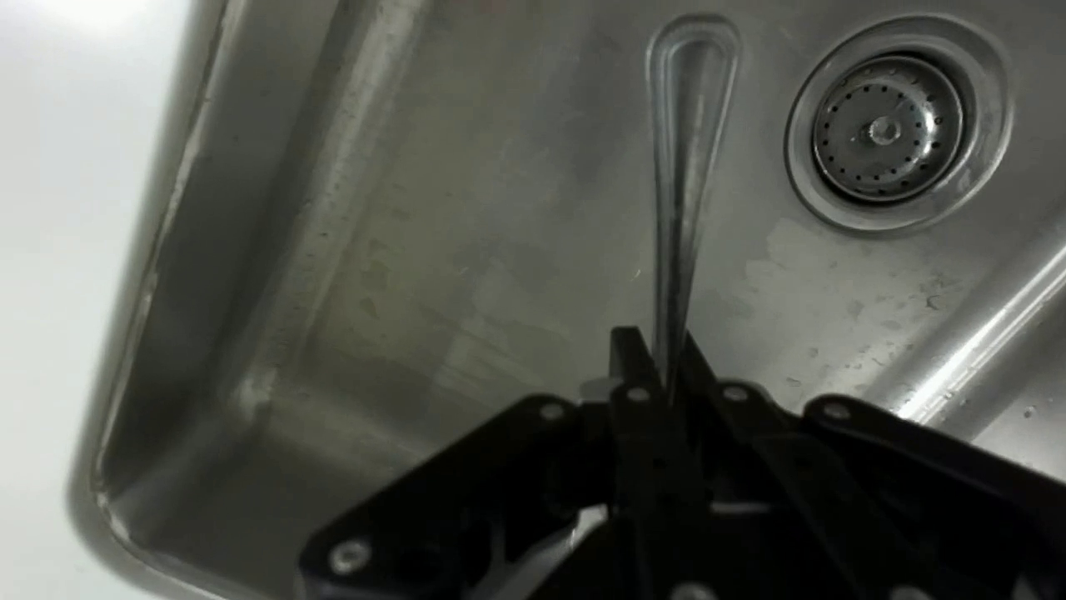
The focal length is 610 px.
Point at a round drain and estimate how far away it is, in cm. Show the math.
Location: (886, 138)
Endpoints: (814, 128), (962, 128)
Apparent span = 962 - 814 = 148 px
Actual span ~ 7.8 cm
Depth = focal length * actual span / apparent span = 610 * 7.8 / 148 = 32.1 cm
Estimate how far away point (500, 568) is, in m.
0.107
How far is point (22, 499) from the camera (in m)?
0.286
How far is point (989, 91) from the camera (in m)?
0.324
